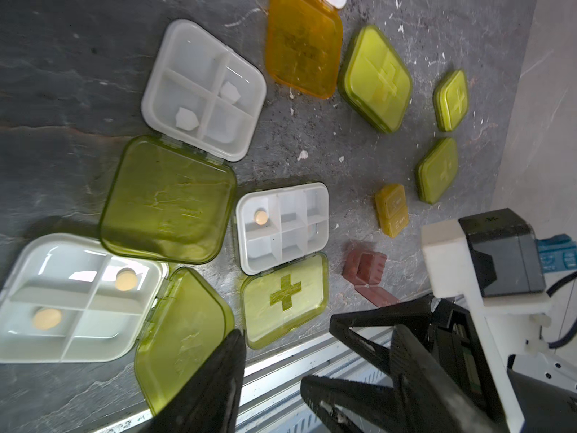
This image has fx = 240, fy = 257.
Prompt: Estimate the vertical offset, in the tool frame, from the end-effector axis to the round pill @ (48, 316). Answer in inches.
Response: For the arm to point straight at the round pill @ (48, 316), its up/down shift in the end effector's frame is 0.8 inches down.

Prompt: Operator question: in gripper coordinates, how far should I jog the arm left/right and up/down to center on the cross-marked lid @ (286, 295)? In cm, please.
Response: To center the cross-marked lid @ (286, 295) on the tool axis, the gripper moves 3.1 centimeters to the left and 9.3 centimeters down.

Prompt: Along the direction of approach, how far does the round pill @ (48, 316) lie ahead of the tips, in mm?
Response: Estimated 29 millimeters.

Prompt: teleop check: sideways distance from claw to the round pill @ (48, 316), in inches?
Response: Should be 5.7 inches to the left.

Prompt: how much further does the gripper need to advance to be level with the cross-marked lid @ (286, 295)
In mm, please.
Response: 114 millimeters from the fingertips.

